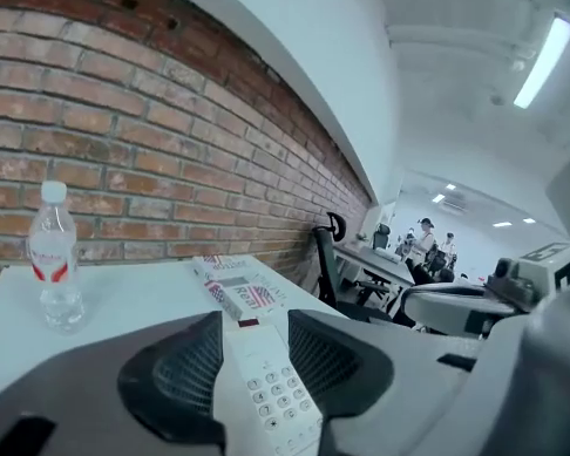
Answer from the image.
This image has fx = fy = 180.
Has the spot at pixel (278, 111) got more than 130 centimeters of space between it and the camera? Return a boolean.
false
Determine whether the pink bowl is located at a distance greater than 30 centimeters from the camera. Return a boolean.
not in view
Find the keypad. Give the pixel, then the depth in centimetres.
(279, 389), 19.6 centimeters
